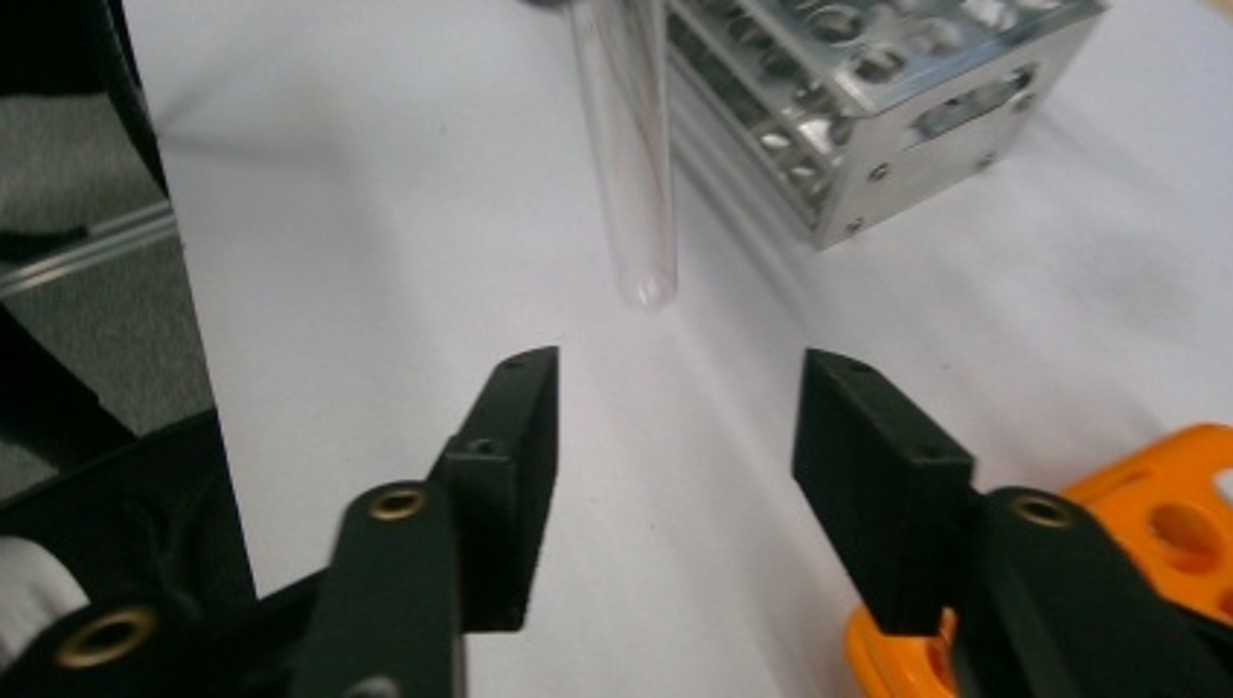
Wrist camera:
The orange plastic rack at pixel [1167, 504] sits 17cm from the camera.
